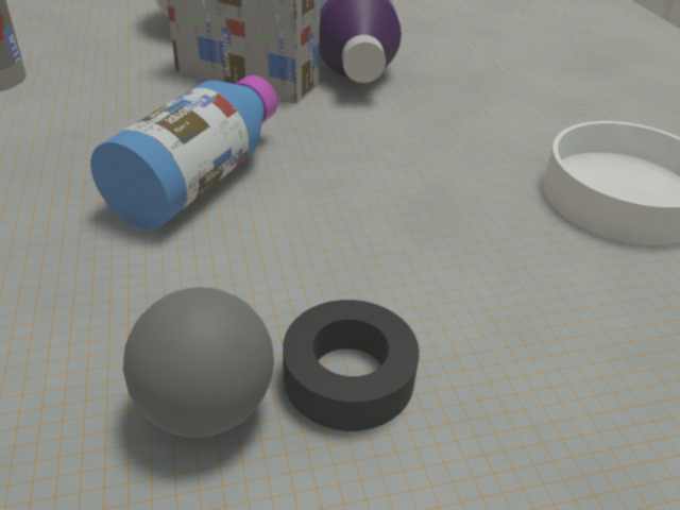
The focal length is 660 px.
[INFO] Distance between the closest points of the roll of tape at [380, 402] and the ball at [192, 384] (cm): 0.6
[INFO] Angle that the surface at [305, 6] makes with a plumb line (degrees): 0
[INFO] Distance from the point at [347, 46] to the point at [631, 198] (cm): 21.5
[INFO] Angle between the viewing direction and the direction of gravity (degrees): 51
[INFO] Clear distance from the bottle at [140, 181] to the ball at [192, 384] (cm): 8.5
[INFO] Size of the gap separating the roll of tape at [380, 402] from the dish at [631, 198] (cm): 14.8
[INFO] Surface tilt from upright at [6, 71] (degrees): 1
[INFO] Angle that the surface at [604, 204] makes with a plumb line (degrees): 0
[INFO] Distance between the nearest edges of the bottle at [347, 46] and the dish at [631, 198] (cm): 13.3
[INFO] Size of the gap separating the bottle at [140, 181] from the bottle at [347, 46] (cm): 6.8
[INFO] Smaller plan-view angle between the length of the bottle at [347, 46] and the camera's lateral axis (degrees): 86
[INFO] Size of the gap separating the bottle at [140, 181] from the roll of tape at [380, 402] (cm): 10.1
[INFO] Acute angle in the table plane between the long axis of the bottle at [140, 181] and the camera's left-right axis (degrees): 62
